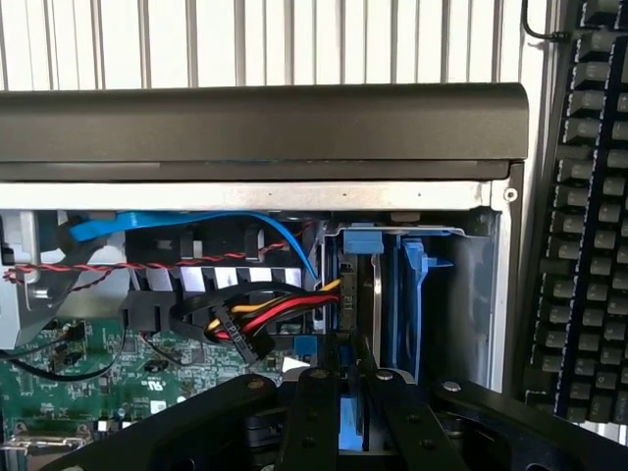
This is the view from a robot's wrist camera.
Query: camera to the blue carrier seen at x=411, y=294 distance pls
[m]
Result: 0.195 metres
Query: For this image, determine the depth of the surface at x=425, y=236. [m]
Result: 0.196 metres
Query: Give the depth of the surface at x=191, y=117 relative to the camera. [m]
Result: 0.147 metres
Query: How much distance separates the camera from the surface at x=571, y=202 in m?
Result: 0.274 metres
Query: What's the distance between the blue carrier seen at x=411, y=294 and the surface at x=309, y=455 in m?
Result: 0.137 metres
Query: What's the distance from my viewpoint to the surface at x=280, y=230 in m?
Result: 0.206 metres
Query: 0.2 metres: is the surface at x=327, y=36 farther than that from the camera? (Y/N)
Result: Y
